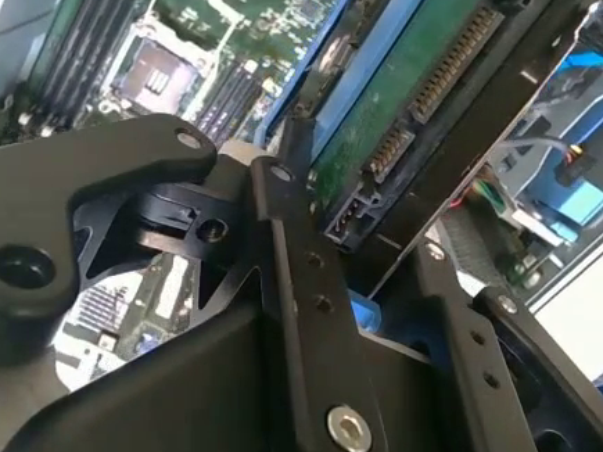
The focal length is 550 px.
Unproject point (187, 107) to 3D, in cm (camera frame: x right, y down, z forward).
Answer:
(-10.0, -10.5, 48.3)

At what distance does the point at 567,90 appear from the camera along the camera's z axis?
14.09 inches

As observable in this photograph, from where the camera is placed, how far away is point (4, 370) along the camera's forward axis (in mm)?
68

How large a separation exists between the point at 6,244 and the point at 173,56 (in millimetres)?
421

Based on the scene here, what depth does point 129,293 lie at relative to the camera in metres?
0.497

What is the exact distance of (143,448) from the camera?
0.063 m

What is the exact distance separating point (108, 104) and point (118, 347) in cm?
20.9

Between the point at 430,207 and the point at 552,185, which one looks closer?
the point at 430,207

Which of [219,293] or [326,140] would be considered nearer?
[219,293]

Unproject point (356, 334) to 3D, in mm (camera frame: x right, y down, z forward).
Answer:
(8, 16, 84)

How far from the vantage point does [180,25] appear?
44.6cm

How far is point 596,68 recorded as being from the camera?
0.336 m

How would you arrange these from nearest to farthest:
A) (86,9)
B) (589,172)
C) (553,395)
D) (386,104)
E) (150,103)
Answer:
(553,395), (386,104), (589,172), (86,9), (150,103)

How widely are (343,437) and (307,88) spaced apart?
13.2 cm

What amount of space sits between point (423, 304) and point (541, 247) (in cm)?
33.0

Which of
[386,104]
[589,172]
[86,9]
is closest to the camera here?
[386,104]

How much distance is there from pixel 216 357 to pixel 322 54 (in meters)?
0.131

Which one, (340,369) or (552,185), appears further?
(552,185)

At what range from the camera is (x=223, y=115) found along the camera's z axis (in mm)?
486

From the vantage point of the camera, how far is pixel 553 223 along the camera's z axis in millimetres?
374

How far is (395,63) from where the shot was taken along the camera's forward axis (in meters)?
0.126

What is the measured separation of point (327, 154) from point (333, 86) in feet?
0.091

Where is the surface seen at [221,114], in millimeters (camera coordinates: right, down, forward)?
(-71, -99, 485)
